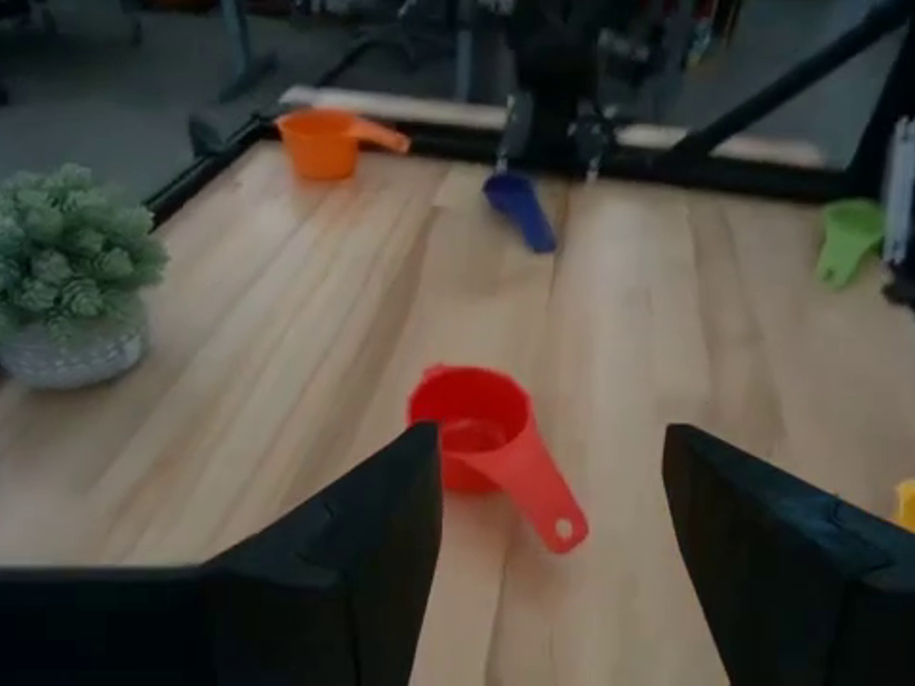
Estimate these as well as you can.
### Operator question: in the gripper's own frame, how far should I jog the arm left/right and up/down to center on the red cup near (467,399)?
Left by 38 mm and down by 118 mm

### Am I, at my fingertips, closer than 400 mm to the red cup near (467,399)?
Yes

